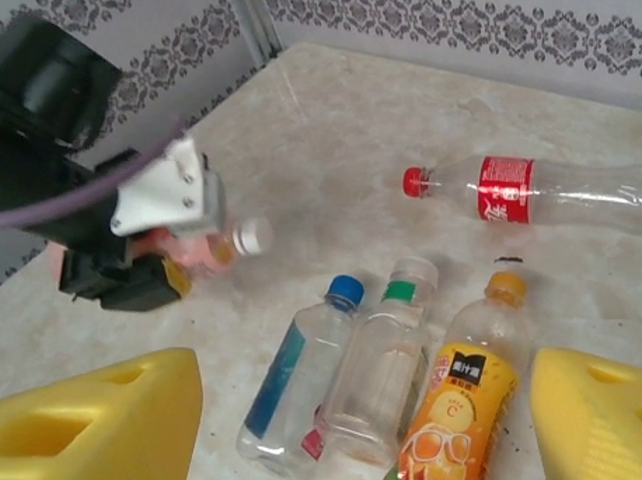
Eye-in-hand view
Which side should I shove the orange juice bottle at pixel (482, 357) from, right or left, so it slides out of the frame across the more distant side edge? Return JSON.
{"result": "right"}
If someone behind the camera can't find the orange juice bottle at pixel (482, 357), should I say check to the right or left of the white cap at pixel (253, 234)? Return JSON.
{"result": "right"}
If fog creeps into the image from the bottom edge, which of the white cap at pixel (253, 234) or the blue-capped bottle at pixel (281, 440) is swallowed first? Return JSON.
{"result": "the blue-capped bottle"}
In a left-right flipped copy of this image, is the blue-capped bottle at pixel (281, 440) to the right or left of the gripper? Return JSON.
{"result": "right"}
